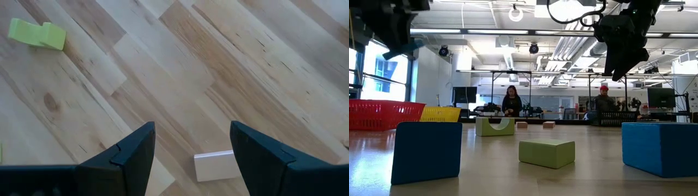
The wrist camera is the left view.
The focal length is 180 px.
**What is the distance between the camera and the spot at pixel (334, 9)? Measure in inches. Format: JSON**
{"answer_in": 8.7}

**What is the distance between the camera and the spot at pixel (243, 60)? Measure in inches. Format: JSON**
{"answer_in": 9.0}

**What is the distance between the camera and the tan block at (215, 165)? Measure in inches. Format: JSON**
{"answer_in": 8.7}

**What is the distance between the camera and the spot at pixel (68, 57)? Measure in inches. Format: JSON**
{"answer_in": 10.3}

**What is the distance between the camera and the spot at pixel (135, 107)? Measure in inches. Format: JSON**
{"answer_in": 9.6}

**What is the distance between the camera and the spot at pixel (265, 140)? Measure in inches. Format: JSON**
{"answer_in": 3.0}

